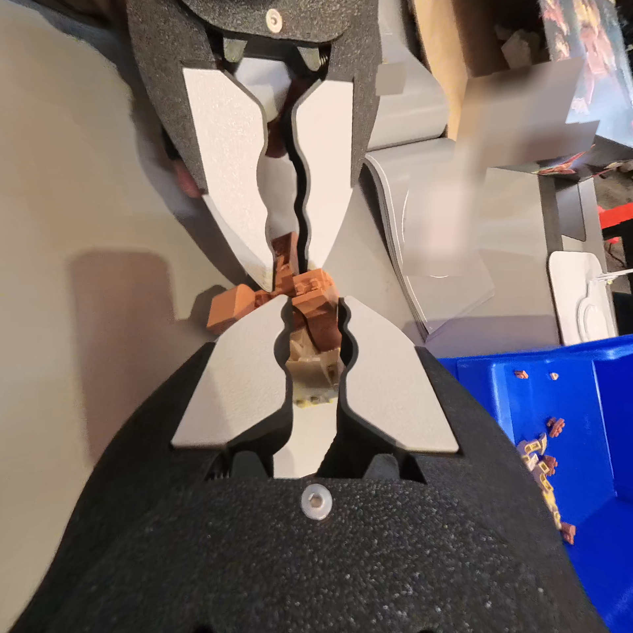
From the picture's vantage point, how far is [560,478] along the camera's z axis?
27.5 cm

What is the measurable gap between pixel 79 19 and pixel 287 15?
0.177 metres

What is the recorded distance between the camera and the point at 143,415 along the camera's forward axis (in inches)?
2.70

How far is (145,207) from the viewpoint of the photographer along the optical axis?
0.548 feet

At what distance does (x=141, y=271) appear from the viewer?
162 mm

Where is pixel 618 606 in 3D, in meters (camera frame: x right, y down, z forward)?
(0.231, 0.222, 0.203)

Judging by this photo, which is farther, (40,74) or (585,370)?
(585,370)

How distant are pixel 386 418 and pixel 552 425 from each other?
0.314 m

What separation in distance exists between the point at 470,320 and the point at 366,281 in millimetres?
138

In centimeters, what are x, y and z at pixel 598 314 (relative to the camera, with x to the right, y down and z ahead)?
(42.3, -0.4, 39.8)

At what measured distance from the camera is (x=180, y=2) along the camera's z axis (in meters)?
0.086

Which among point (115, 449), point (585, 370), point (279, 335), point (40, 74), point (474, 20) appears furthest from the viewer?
point (474, 20)

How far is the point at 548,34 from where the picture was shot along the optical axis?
10.82 inches

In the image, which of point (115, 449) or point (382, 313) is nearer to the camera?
point (115, 449)

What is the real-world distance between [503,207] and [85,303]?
1.438 ft

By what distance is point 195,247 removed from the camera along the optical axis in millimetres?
177

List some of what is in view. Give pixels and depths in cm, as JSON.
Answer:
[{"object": "white tray", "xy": [579, 298], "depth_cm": 39.3}]

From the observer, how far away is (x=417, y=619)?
38mm
